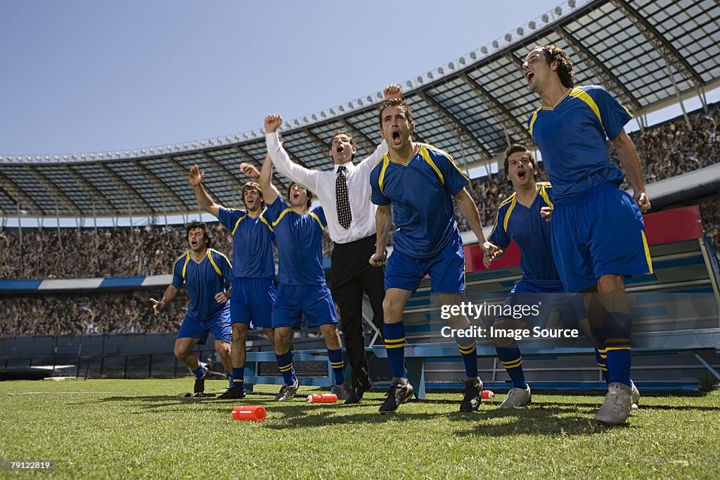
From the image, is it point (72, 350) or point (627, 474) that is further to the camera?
point (72, 350)

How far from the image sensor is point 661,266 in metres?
8.57

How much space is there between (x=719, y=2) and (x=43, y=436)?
27.4 m

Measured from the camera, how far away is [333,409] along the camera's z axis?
14.9 feet

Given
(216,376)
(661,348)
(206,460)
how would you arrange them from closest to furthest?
(206,460)
(661,348)
(216,376)

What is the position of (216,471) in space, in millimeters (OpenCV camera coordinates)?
(-529, 852, 1989)

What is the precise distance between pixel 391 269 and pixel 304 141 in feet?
106

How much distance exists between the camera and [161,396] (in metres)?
7.37

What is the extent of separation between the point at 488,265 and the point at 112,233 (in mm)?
44338

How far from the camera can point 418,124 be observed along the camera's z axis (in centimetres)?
3344

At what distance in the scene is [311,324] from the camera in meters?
6.17

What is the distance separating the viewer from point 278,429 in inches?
123

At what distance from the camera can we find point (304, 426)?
10.6 feet

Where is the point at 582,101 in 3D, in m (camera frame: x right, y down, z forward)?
(1.45, -0.90, 3.52)

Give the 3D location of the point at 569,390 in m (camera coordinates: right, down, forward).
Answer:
(2.67, 1.91, 6.90)

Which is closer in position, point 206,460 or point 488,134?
point 206,460

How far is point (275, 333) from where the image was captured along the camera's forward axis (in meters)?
6.29

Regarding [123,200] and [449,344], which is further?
[123,200]

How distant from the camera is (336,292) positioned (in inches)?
219

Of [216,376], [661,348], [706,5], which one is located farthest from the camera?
[706,5]

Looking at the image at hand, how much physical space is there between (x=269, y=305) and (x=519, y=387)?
3.53 metres

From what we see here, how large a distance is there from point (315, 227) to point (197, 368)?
3149 millimetres

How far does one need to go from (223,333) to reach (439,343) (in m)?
3.52
